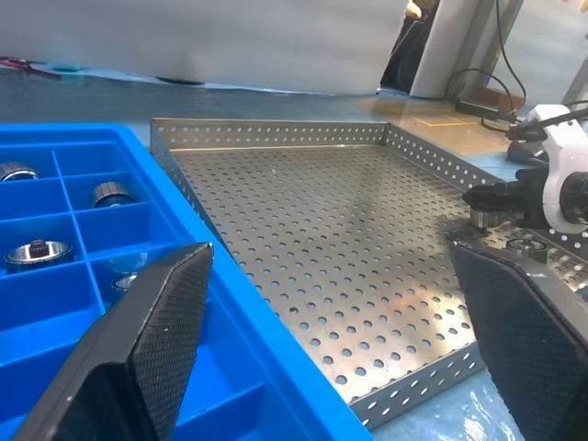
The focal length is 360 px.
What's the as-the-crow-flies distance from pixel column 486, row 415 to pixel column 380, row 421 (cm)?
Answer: Approximately 6.6 cm.
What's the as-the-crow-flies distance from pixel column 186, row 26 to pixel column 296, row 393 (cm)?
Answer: Approximately 72.4 cm.
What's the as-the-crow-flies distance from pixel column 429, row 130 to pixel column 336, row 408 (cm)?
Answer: Approximately 76.1 cm.
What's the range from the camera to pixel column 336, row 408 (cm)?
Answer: Approximately 13.7 cm.
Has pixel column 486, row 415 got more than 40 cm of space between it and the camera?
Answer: Nope.
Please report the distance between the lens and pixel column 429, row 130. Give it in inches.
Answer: Approximately 31.1 in.
